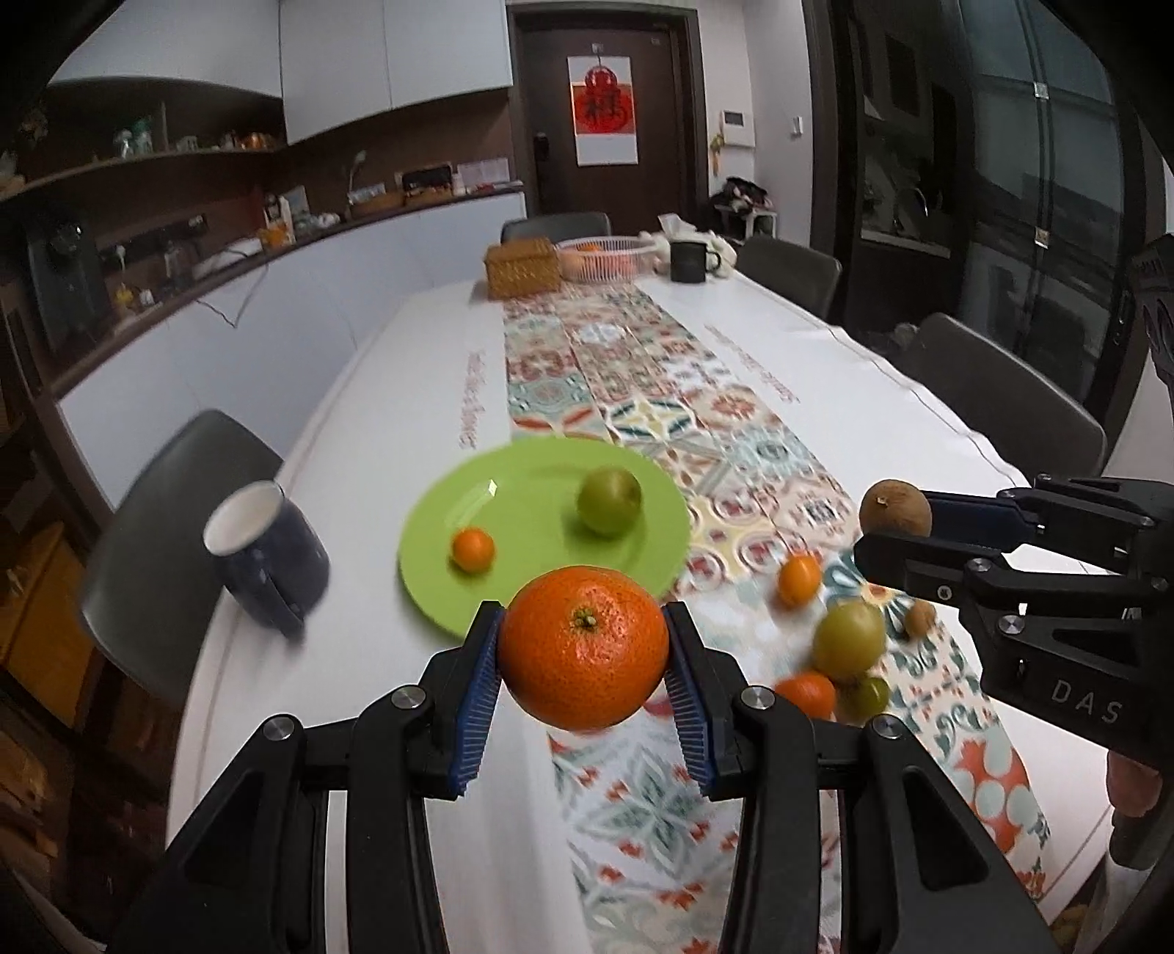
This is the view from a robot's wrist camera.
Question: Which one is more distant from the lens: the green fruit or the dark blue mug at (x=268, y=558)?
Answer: dark blue mug

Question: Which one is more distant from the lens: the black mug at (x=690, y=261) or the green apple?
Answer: black mug

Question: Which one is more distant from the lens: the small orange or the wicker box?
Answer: wicker box

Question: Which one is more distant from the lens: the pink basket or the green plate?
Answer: pink basket

